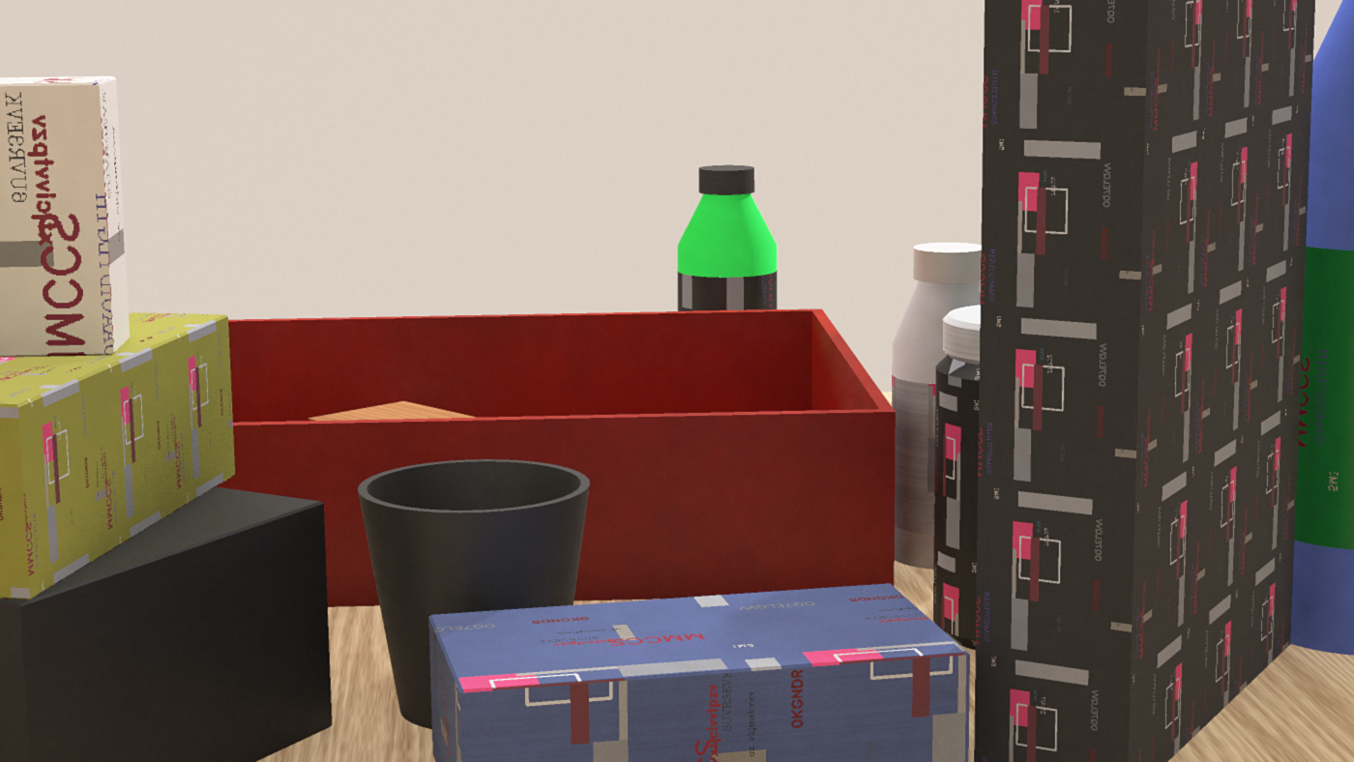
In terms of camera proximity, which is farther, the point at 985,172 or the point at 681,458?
the point at 681,458

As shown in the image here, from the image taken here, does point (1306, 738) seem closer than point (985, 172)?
No

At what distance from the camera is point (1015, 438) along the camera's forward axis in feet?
2.457

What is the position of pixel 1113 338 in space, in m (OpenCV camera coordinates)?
(0.130, -0.013, 0.728)

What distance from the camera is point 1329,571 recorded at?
0.896 metres

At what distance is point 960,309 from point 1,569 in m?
0.379

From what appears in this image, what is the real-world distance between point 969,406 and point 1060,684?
0.513ft

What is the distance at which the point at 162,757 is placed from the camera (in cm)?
75.4

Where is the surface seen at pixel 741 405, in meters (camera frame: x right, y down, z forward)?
(0.032, 0.012, 1.228)

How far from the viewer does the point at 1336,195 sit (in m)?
0.872

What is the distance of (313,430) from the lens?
960mm

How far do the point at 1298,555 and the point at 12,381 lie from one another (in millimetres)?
469

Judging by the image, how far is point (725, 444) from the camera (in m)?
0.970

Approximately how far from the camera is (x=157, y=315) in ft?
2.754

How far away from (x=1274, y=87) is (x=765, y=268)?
49.9 cm

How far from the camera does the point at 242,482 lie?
0.962 m

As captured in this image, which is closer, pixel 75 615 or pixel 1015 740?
pixel 75 615
